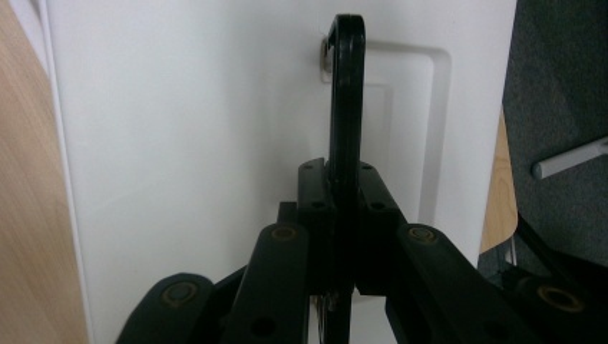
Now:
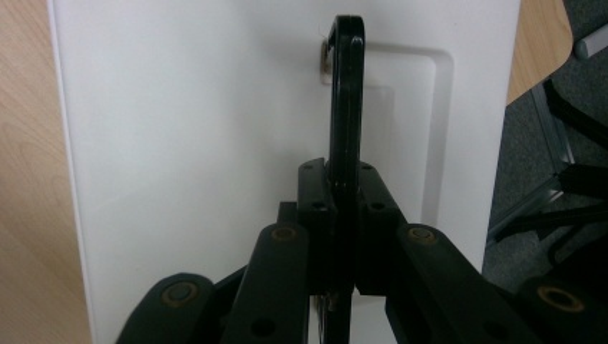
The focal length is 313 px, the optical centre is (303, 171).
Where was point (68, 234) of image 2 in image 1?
hidden
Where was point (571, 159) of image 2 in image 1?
[514, 261]
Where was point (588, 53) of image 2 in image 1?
[542, 175]
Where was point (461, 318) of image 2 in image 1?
on the gripper
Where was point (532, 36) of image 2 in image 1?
[489, 215]
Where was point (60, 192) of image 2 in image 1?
hidden
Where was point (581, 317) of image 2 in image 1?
on the gripper
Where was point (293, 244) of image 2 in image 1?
on the gripper
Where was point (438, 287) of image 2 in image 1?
on the gripper
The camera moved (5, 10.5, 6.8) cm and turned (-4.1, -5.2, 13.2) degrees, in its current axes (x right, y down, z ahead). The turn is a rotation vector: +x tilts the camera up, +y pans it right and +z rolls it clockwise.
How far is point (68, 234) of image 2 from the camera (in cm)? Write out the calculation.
In image 1: hidden, so can't triangulate
Depth by eye ≈ 23.2 cm
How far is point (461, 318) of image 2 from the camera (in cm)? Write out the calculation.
In image 1: it moves with the camera, so can't triangulate
Depth by eye ≈ 5.0 cm
